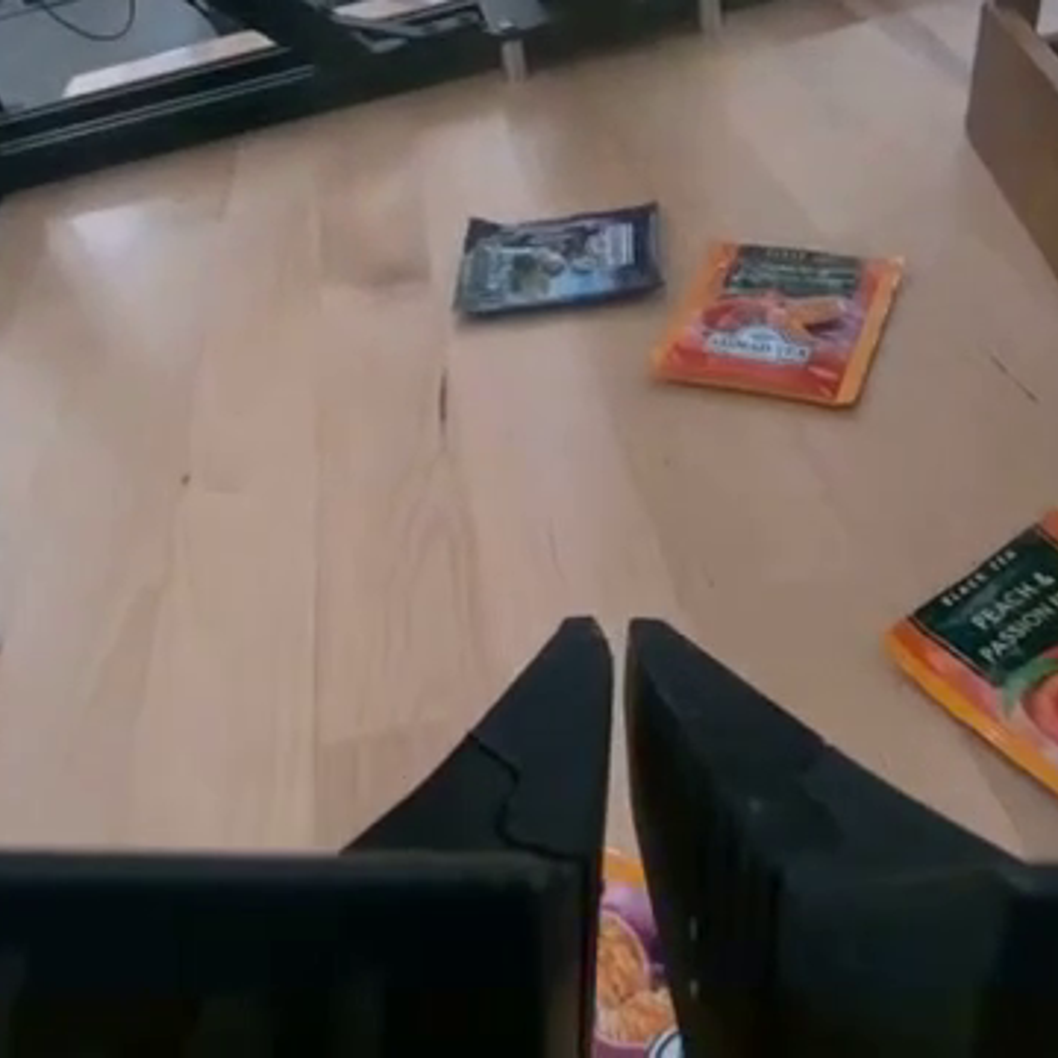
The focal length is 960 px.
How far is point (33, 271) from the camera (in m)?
0.450
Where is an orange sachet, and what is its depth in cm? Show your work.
Position in the image: (777, 327)
Opposite edges: (682, 304), (879, 335)
Apparent span = √((879 - 682)² + (335 - 304)²) = 199 px
Physical span ≈ 6.4 cm
Depth = focal length · physical span / apparent span = 960 · 6.4 / 199 = 30.9 cm
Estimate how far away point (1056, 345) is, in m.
0.278
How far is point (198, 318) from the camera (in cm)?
38.5
